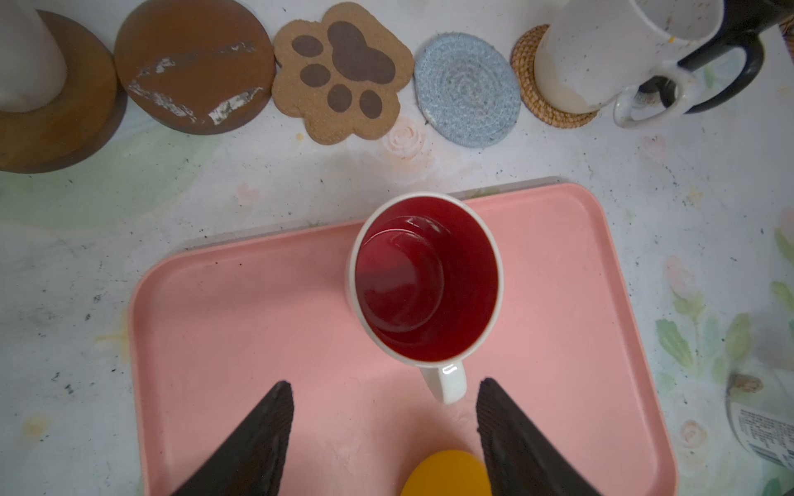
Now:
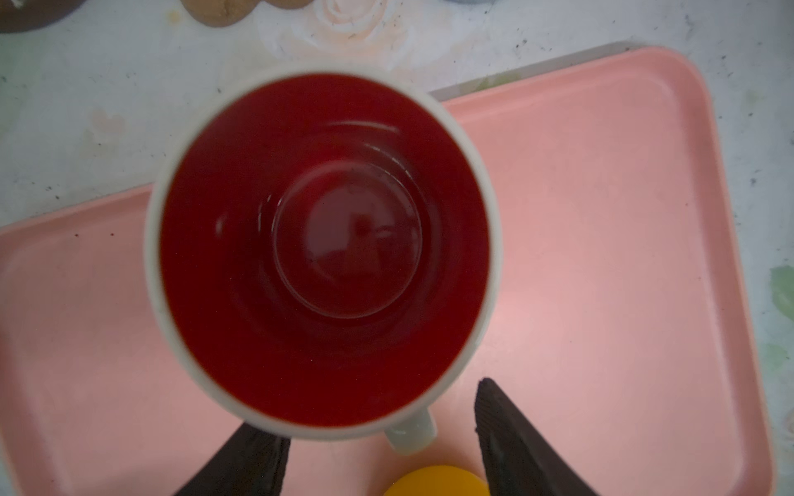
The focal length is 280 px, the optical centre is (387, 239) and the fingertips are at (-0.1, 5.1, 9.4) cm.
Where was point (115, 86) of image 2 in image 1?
[257, 171]
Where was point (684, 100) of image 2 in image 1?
[591, 212]
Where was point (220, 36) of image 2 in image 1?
[325, 150]
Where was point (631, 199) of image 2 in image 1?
[567, 268]
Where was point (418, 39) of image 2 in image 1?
[441, 163]
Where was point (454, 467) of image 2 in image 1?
[459, 451]
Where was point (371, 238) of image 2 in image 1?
[411, 280]
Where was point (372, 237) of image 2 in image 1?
[412, 279]
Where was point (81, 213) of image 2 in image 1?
[224, 249]
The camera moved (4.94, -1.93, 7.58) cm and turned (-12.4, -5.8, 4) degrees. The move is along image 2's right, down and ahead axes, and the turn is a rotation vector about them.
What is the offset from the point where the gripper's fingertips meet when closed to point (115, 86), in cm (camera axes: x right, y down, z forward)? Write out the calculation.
Match in image 1: (257, 171)
Lens distortion: small
Without the rotation = (257, 171) rotated by (12.4, 5.8, -4) degrees = (275, 116)
Shift in x = 275 − 115 = 160 px
Pixels from centre = 275 − 387 = -112 px
Depth = (focal length × move right − pixels from centre × move ahead) / shift = (280 × 4.94 − (-112) × 7.58) / 160 = (1383.2 − (-848.96)) / 160 = 2232.16 / 160 = 14.0 cm
Right of the camera ≈ -13.6 cm
Down from the camera ≈ -7.2 cm
Offset = (right, down, depth) − fingertips = (-13.6, -7.2, 14.0) − (-0.1, 5.1, 9.4) = (-13.5, -12.3, 4.6) cm
Would the fingertips close on that exact spot? no
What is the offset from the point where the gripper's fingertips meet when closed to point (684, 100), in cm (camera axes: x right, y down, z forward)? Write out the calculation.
Match in image 1: (591, 212)
Lens distortion: small
Without the rotation = (591, 212) rotated by (12.4, 5.8, -4) degrees = (646, 125)
Shift in x = 646 − 684 = -38 px
Pixels from centre = 646 − 387 = 259 px
Depth = (focal length × move right − pixels from centre × move ahead) / shift = (280 × 4.94 − 259 × 7.58) / (-38) = (1383.2 − 1963.22) / (-38) = -580.02 / (-38) = 15.3 cm
Right of the camera ≈ 16.3 cm
Down from the camera ≈ -7.1 cm
Offset = (right, down, depth) − fingertips = (16.3, -7.1, 15.3) − (-0.1, 5.1, 9.4) = (16.4, -12.2, 5.9) cm
Would the fingertips close on that exact spot? no
